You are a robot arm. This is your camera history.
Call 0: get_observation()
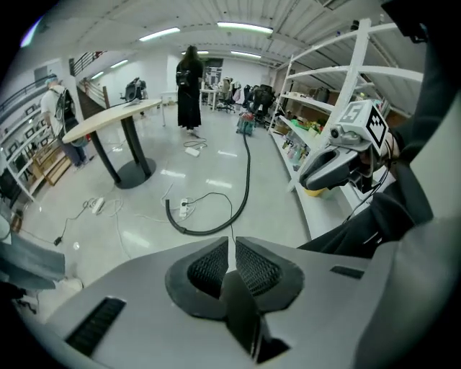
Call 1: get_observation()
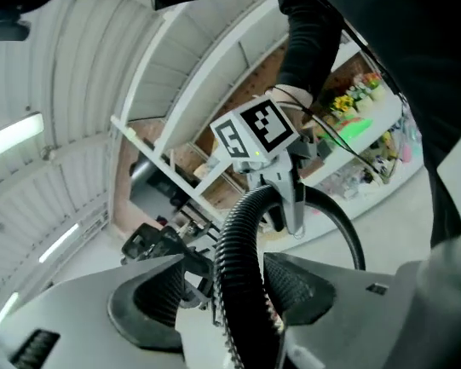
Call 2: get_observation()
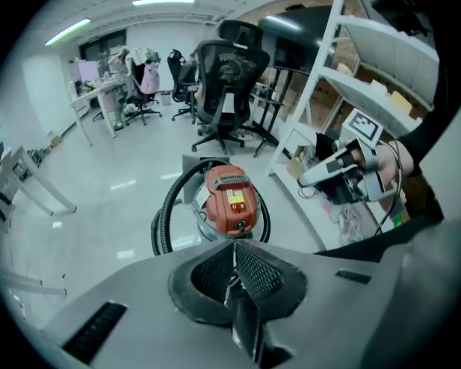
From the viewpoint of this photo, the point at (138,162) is 3.2 feet away.
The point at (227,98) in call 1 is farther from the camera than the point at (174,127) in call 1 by 1.2 feet.
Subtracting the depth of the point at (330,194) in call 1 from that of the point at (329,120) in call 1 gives -0.5 feet.
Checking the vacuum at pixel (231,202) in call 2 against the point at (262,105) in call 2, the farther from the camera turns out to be the point at (262,105) in call 2.
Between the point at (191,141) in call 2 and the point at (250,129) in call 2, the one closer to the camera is the point at (191,141) in call 2.
